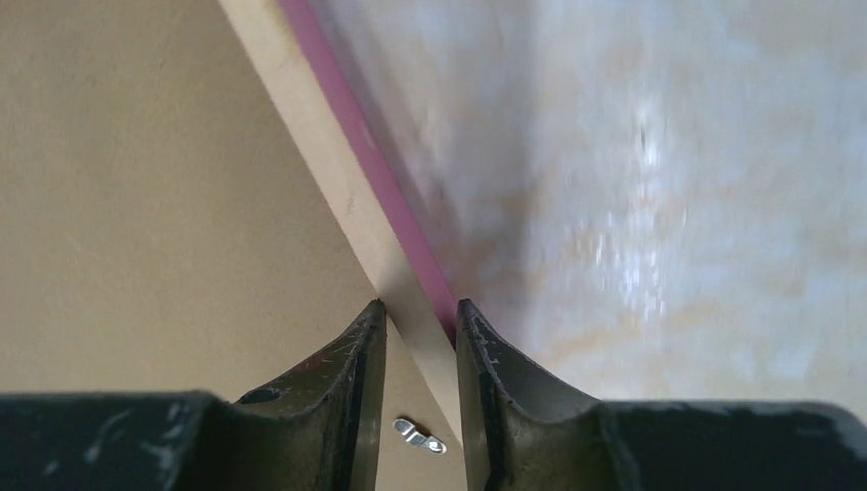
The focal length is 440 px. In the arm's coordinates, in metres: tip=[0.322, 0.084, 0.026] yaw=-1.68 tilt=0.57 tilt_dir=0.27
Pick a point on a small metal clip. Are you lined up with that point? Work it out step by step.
Small metal clip: at (405, 427)
Going straight down, the gripper lands at: (422, 309)
Gap right in the picture ≈ -0.011 m
Gap up in the picture ≈ -0.064 m
Picture right, in the arm's axes = (cos(yaw), sin(yaw)) = (cos(-1.68), sin(-1.68)) = (-0.109, -0.994)
Picture up, in the arm's axes = (-sin(yaw), cos(yaw)) = (0.994, -0.109)
Move = gap right × picture right + gap up × picture up = -0.011 × (-0.109, -0.994) + (-0.064) × (0.994, -0.109) = (-0.062, 0.018) m
New position = tip + move = (0.322, 0.084) + (-0.062, 0.018) = (0.260, 0.102) m
Distance to move = √((-0.062)² + 0.018²) = 0.065 m
Lined up (within 0.02 m)? 0.065 ≥ 0.02, so no
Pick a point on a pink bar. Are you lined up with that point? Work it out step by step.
Pink bar: at (386, 184)
Going straight down, the gripper lands at: (422, 309)
Gap right in the picture ≈ -0.013 m
Gap up in the picture ≈ 0.041 m
Picture right, in the arm's axes = (cos(yaw), sin(yaw)) = (cos(-1.68), sin(-1.68)) = (-0.109, -0.994)
Picture up, in the arm's axes = (-sin(yaw), cos(yaw)) = (0.994, -0.109)
Move = gap right × picture right + gap up × picture up = -0.013 × (-0.109, -0.994) + 0.041 × (0.994, -0.109) = (0.042, 0.008) m
New position = tip + move = (0.322, 0.084) + (0.042, 0.008) = (0.364, 0.092) m
Distance to move = √(0.042² + 0.008²) = 0.043 m
Lined up (within 0.02 m)? 0.043 ≥ 0.02, so no
